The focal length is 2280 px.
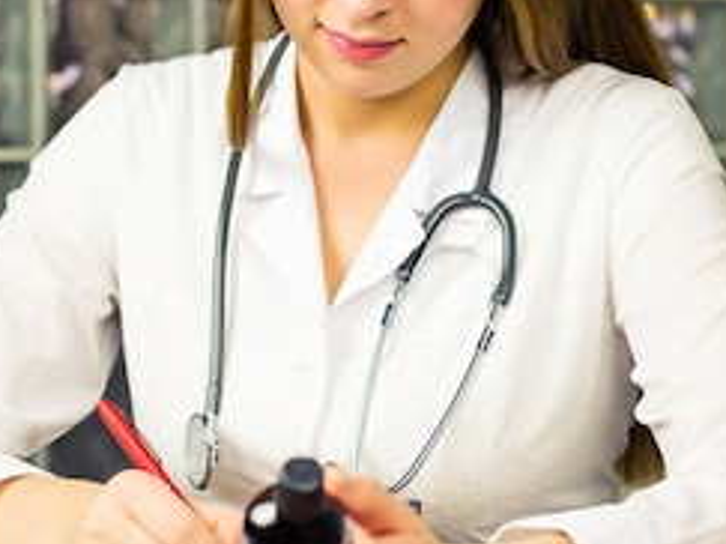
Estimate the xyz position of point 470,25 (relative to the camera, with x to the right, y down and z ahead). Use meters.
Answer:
(0.09, -0.21, 1.98)

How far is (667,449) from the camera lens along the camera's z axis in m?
1.80

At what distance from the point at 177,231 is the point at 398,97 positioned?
0.76 feet

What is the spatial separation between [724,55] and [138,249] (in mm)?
2038

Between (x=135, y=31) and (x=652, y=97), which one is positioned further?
(x=135, y=31)

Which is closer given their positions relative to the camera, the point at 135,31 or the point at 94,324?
the point at 94,324

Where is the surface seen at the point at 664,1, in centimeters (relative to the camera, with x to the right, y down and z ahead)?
(50, -45, 381)

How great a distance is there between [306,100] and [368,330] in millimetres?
248

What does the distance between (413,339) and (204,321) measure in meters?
0.19

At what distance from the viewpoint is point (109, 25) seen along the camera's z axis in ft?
10.9

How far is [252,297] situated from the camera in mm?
1986

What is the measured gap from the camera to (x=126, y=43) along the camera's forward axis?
3.35 metres

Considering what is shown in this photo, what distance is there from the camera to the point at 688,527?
63.3 inches

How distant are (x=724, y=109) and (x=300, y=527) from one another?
2.62m

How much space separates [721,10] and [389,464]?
6.97ft

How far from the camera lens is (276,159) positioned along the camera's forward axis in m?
2.03

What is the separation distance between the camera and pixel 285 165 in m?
2.03

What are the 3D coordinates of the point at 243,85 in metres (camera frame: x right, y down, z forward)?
(-0.11, -0.17, 2.04)

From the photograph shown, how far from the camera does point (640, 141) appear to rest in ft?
6.28

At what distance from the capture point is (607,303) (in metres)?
1.93

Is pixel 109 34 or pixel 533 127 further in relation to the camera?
pixel 109 34
